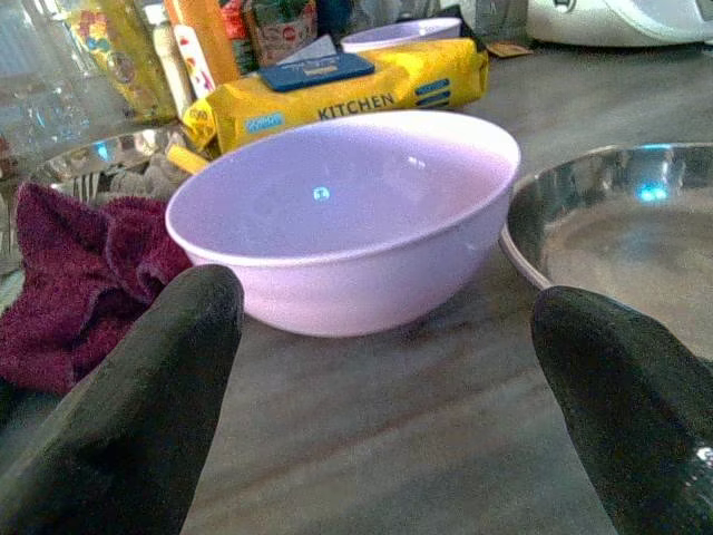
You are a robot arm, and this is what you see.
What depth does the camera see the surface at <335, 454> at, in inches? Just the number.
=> 5.5
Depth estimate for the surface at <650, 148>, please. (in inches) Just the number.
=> 8.3
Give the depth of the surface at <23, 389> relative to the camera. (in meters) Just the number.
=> 0.183
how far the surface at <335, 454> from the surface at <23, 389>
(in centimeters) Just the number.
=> 13.7
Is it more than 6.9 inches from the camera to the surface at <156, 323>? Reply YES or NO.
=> NO
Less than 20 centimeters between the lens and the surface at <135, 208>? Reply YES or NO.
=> NO
